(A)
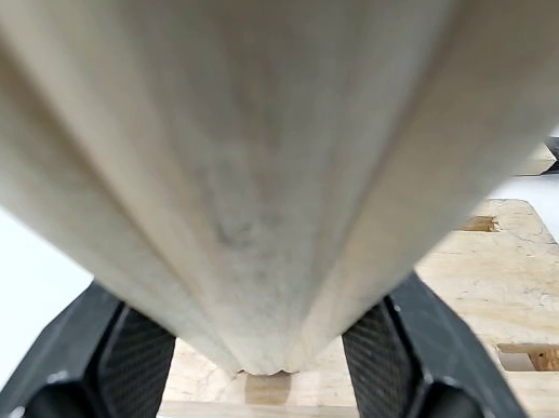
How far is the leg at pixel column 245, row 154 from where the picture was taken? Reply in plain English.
Its depth is about 1.6 inches.
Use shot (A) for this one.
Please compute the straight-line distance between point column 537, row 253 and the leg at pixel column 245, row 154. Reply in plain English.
Roughly 7.3 inches.
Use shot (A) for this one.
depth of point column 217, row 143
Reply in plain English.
Point column 217, row 143 sits about 1.6 inches away.
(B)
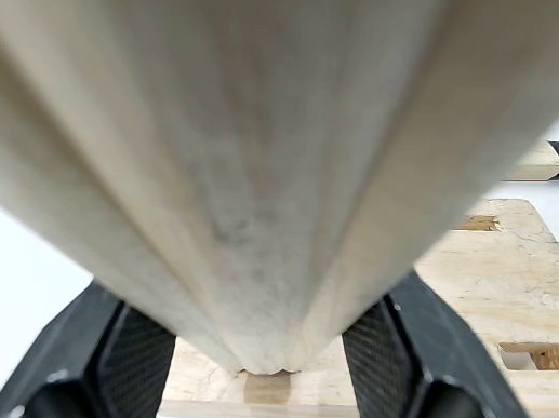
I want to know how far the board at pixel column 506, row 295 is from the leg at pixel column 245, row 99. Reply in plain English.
approx 6.6 inches
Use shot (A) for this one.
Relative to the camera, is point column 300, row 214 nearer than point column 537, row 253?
yes
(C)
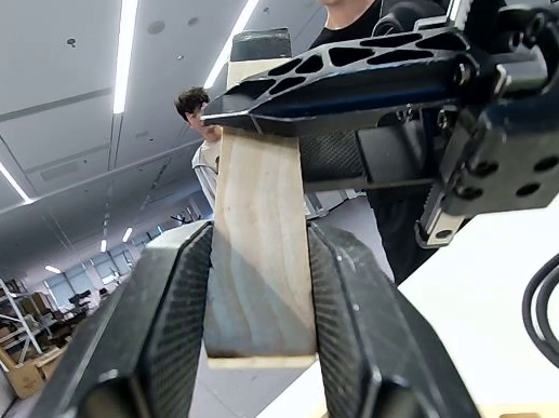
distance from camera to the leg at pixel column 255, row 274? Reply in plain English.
Depth: 3.5 inches.
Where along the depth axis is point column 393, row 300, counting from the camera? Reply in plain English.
Its depth is about 2.5 inches.
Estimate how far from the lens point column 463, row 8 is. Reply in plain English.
It's roughly 4.7 inches from the lens.
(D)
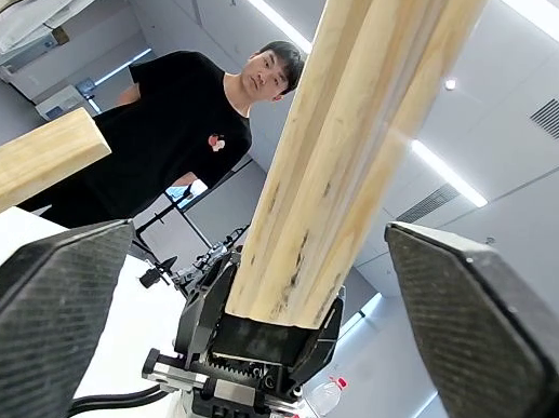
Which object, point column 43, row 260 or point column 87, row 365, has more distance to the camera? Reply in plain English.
Farther: point column 87, row 365
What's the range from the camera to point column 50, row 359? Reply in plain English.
2.7 inches, roughly.
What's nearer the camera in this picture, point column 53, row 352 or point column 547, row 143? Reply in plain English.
Should be point column 53, row 352.
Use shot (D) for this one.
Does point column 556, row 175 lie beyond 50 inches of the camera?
yes
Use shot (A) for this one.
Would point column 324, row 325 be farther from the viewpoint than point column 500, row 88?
yes
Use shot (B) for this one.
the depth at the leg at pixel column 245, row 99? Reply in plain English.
About 1.4 inches.
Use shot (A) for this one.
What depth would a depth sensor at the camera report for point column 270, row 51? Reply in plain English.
1.4 inches, roughly.
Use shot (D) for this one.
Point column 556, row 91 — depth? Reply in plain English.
Around 67.8 inches.
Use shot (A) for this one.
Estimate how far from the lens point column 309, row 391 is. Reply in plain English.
Looks like 4.8 inches.
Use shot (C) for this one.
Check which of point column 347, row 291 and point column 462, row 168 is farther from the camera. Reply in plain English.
Point column 462, row 168, I'd say.
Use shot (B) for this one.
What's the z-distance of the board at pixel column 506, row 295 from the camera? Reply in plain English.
About 6.1 inches.
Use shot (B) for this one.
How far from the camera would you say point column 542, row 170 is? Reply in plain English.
10.8 inches.
